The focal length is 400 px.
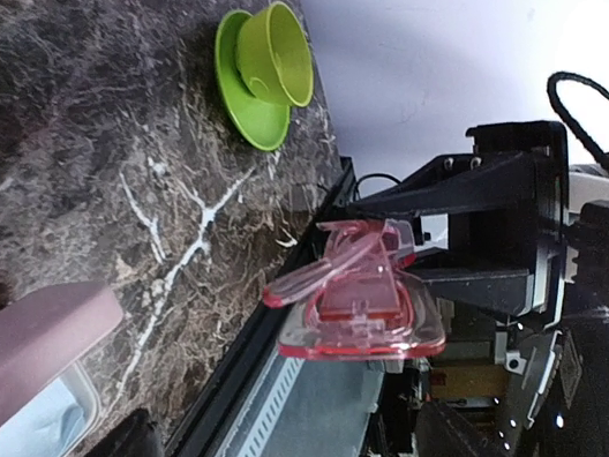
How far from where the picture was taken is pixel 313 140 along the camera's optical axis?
577mm

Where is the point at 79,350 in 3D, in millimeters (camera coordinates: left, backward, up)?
(71, -108, -39)

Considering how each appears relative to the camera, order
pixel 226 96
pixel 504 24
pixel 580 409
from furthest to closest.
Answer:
pixel 580 409 → pixel 504 24 → pixel 226 96

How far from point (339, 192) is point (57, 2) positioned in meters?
0.527

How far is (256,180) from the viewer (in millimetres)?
406

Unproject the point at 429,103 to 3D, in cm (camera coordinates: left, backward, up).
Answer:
(-23.0, -67.6, 22.6)

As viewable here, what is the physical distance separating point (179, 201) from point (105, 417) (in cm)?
16.4

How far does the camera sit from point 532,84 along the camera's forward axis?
596 millimetres

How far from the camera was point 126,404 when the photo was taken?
220 mm

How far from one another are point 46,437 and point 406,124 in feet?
2.329

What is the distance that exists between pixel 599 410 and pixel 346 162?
4.005m

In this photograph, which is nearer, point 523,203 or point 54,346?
point 54,346

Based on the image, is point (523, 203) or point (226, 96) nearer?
point (523, 203)

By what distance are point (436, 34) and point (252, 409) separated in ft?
2.103

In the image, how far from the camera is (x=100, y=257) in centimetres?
21.6

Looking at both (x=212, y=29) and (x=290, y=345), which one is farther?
(x=212, y=29)

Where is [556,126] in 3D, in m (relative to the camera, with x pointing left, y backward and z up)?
(-0.117, -0.153, 0.046)

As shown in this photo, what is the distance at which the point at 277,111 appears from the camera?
0.431 m

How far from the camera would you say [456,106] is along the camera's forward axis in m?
0.663

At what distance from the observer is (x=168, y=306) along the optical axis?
0.270 meters

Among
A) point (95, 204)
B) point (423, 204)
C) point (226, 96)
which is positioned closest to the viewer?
point (423, 204)

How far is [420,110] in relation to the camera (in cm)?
68.7

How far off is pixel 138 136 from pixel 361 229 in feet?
0.580
